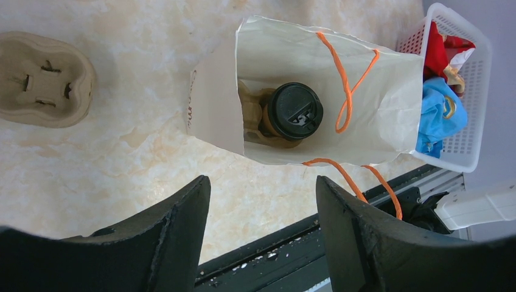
(1) What's the fingertip-to-target distance if the target is the open paper bag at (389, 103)? Roughly is fine. Tell me briefly.
Solution: 247 millimetres, roughly.
(2) Pick whichever of the takeout coffee and the cardboard cup carrier is closer to the fingertips. Tell me briefly.
Solution: Should be the takeout coffee.
